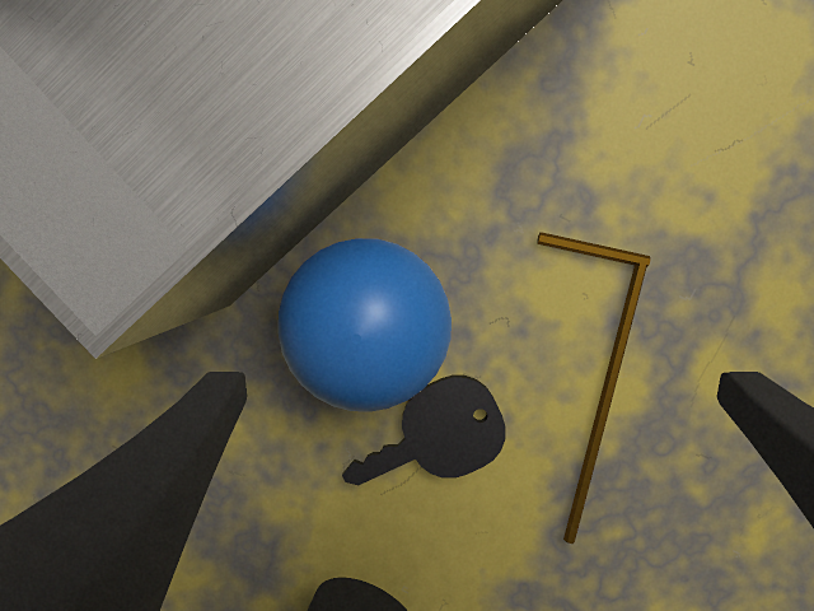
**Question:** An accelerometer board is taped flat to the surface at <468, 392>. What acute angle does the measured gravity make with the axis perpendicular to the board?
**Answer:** 0°

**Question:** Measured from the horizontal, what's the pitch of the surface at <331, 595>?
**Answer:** 90°

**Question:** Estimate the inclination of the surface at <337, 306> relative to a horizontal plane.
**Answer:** 23°

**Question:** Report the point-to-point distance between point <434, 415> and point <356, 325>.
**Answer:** 0.053 m

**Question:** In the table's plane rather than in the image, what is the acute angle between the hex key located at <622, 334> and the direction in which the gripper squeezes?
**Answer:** 78°

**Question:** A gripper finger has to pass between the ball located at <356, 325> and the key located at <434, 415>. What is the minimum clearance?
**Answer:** 0.010 m

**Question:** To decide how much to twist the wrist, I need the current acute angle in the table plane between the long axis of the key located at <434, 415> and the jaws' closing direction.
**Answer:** 26°

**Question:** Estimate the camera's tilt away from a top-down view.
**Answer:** 7°

